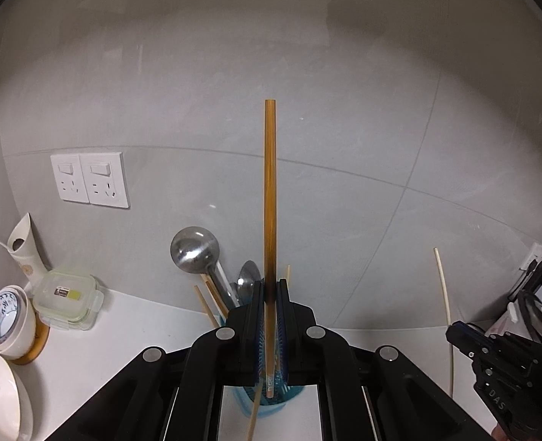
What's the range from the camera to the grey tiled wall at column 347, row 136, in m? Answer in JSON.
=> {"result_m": 0.246}
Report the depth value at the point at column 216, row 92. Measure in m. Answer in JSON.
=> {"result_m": 0.226}
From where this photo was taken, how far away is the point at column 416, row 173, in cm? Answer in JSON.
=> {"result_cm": 26.1}
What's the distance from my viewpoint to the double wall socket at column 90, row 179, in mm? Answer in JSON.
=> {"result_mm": 277}
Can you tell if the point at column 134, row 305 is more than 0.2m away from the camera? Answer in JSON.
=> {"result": true}
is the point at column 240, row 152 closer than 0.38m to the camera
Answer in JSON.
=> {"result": true}
